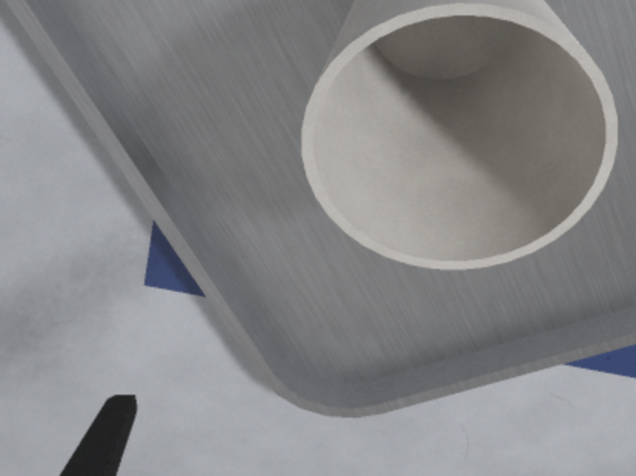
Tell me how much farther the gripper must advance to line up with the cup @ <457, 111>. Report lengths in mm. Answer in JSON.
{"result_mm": 149}
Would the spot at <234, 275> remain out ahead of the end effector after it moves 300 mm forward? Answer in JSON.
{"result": false}
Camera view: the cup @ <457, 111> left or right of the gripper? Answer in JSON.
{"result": "right"}
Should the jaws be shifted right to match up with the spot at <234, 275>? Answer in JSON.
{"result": false}
